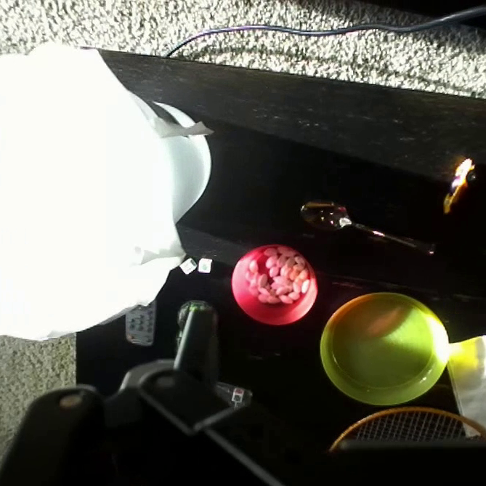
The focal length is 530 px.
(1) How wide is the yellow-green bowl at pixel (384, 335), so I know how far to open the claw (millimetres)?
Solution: Approx. 192 mm.
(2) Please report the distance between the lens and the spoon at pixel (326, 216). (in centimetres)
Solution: Approx. 76.5 cm.
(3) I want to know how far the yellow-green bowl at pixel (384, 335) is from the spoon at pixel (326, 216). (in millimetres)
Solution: Approx. 206 mm.
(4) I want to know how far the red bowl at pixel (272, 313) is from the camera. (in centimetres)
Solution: Approx. 79.5 cm.
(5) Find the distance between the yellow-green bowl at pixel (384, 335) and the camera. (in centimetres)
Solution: Approx. 81.3 cm.
